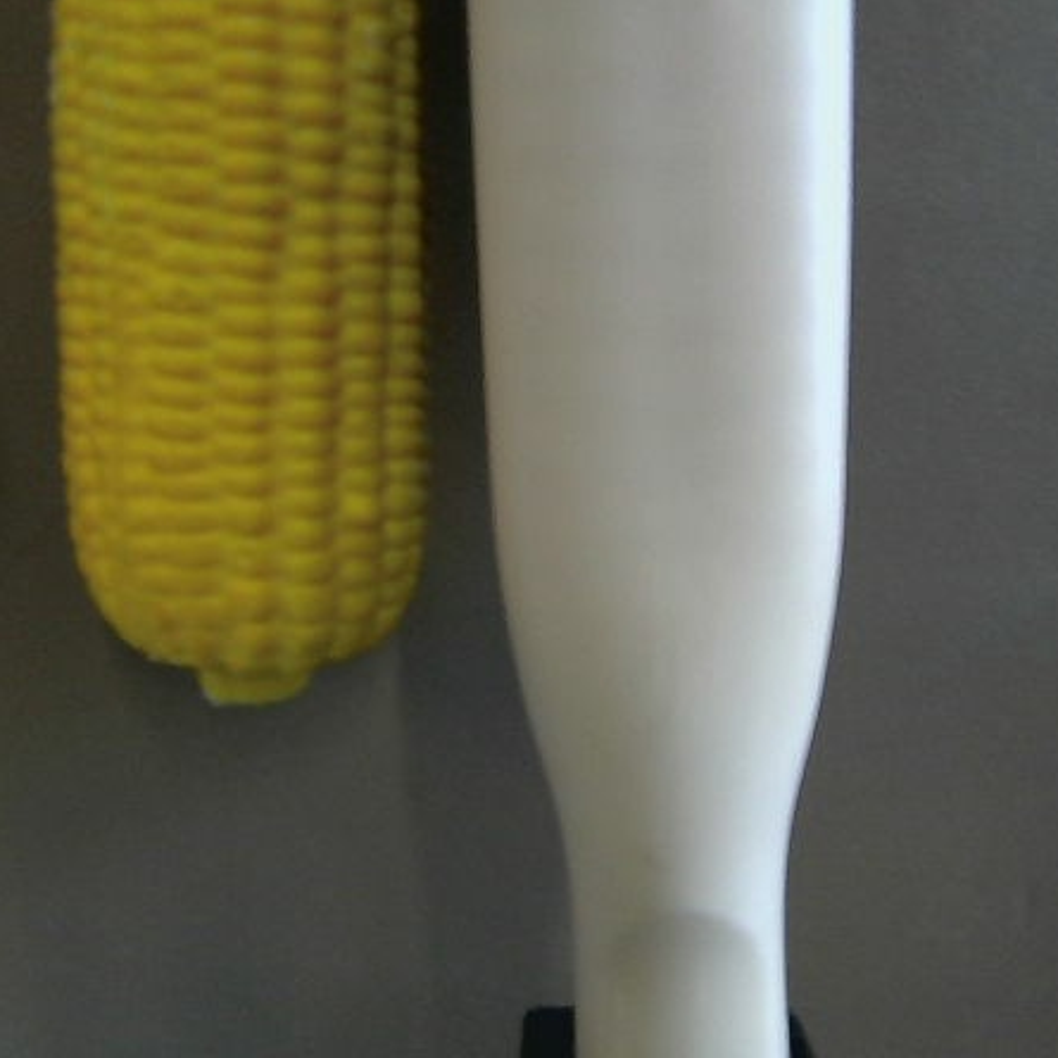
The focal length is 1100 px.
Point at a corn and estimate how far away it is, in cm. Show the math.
Location: (241, 355)
Opposite edges: (61, 312), (420, 305)
Span in pixels = sqrt((420 - 61)^2 + (312 - 305)^2) = 359 px
Actual span: about 4.7 cm
Depth = focal length * actual span / span in pixels = 1100 * 4.7 / 359 = 14.4 cm
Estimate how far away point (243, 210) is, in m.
0.137
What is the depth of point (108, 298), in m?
0.140
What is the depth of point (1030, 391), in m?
0.194
